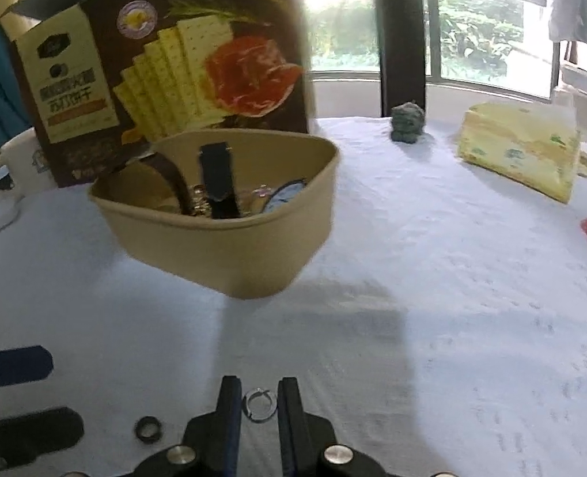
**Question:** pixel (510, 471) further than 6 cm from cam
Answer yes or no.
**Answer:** Yes.

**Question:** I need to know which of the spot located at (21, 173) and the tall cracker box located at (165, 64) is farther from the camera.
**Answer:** The spot located at (21, 173).

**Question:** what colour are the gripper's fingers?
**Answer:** the gripper's fingers are black.

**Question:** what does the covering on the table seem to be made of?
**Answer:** it looks like it's made of fabric.

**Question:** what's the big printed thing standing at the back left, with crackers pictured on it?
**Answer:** a box of crackers

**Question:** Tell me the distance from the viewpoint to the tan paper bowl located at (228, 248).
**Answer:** 17.1 cm.

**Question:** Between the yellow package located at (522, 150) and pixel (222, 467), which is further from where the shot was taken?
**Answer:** The yellow package located at (522, 150).

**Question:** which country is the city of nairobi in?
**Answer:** kenya

